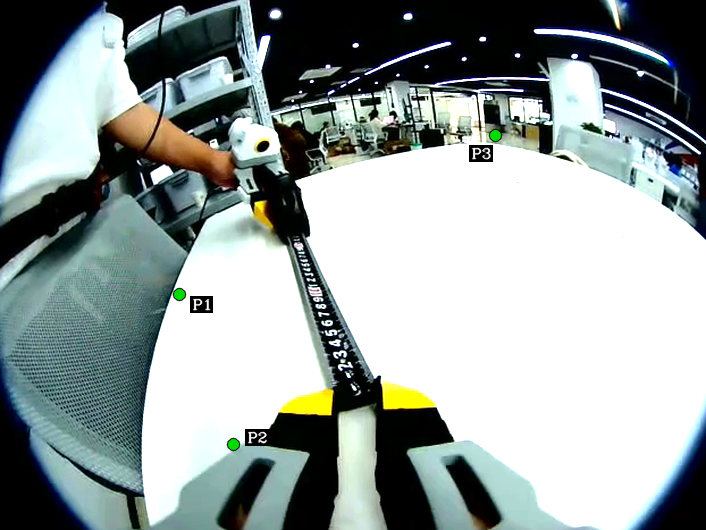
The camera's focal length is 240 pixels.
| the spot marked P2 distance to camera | 10.2 cm. |
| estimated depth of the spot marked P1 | 26.7 cm. |
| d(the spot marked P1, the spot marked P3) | 660.0 cm. |
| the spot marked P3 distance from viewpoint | 457.6 cm. |
